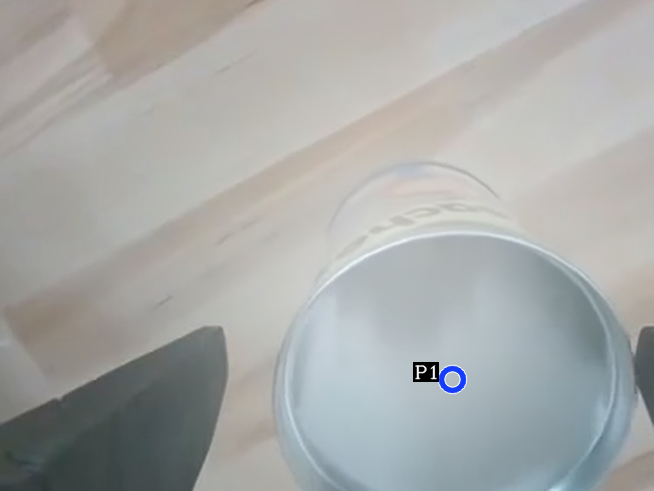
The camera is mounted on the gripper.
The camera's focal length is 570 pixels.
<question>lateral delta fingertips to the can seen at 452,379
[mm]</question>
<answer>3 right</answer>
